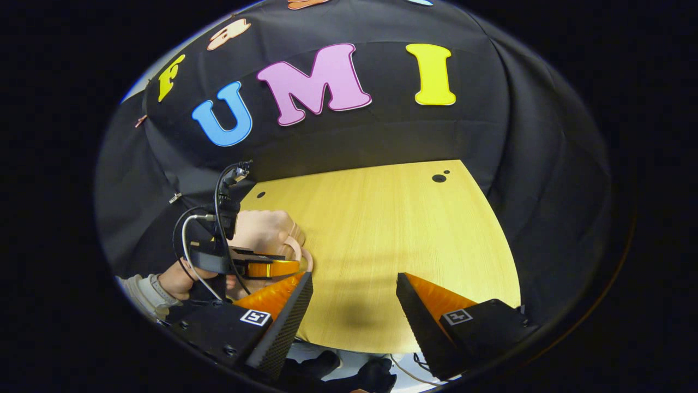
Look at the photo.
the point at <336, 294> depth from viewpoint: 14.7in.
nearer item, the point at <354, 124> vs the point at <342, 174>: The point at <354, 124>.
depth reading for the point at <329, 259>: 18.4in.
